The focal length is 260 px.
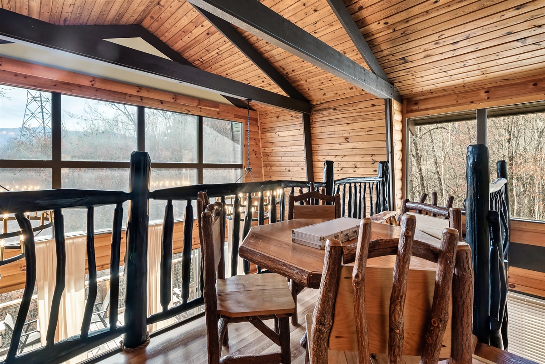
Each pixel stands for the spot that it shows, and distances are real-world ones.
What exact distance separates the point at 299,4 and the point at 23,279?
573 cm

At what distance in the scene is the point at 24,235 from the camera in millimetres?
1170

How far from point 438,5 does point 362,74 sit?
41.2 inches

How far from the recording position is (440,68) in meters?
3.65

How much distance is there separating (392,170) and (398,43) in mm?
1916

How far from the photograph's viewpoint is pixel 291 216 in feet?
7.68

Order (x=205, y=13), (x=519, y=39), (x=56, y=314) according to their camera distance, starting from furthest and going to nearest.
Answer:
(x=205, y=13) > (x=519, y=39) > (x=56, y=314)

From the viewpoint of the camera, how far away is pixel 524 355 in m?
2.94

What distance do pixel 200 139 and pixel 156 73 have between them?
2.57 meters

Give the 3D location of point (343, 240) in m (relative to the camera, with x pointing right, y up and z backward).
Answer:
(0.38, -0.32, -1.41)

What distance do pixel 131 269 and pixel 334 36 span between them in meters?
3.93

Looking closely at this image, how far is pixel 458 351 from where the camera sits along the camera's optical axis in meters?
0.81

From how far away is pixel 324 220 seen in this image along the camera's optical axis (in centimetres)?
219

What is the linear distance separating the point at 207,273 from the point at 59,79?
4.61 meters

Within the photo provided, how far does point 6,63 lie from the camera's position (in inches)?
144

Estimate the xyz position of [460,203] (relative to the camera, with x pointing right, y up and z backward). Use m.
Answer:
(2.98, -0.34, -4.12)

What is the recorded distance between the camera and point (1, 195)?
42.1 inches

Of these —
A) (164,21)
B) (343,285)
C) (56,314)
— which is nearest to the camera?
(343,285)

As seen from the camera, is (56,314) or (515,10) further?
(515,10)

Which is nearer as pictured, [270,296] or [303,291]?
[270,296]

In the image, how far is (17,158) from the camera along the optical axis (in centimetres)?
384

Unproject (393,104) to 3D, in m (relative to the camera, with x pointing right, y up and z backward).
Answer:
(2.01, 1.28, -4.29)

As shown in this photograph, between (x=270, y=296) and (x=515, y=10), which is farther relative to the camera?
(x=515, y=10)
